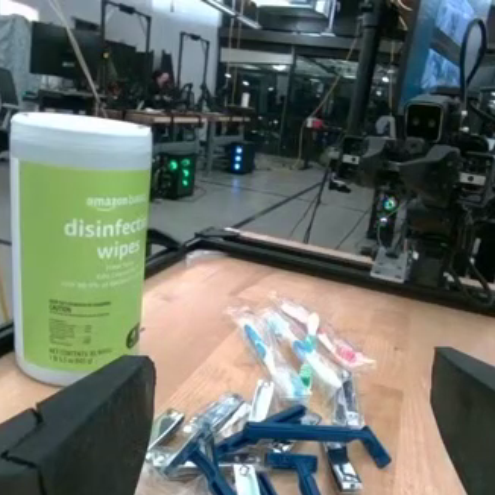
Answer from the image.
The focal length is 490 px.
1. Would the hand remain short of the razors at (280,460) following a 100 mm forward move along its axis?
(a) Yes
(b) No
a
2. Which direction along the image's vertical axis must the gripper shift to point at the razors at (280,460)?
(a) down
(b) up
a
